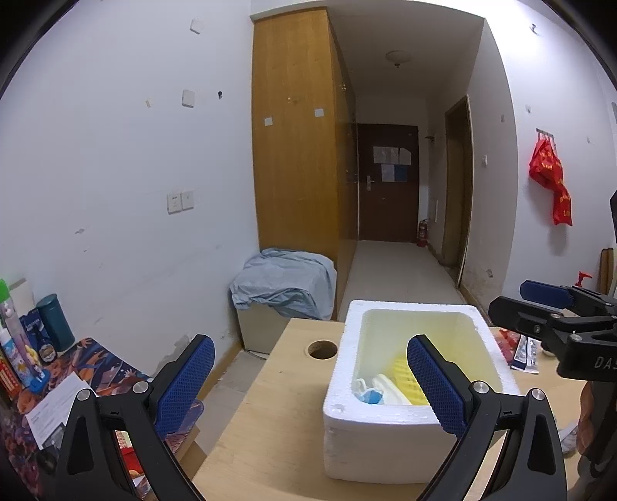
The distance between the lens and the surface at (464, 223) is 2.210 metres.
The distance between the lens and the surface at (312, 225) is 1.626 metres.
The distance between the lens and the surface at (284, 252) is 1.699 metres.
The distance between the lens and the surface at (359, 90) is 2.939 metres.
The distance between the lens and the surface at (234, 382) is 1.238 metres.
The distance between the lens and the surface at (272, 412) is 0.311 metres.
